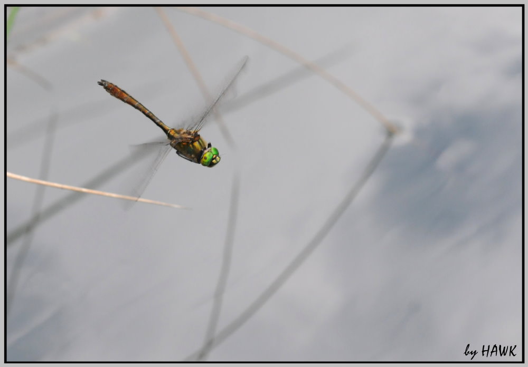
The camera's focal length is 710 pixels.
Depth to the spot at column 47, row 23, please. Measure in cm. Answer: 25.7 centimetres.
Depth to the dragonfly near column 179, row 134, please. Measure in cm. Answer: 24.0 centimetres.
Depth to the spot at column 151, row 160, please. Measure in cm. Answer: 22.8 centimetres.
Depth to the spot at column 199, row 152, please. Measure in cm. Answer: 24.7 centimetres.
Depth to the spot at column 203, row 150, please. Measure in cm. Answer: 24.7 centimetres.
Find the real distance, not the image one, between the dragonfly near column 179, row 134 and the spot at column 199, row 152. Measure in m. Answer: 0.011 metres.
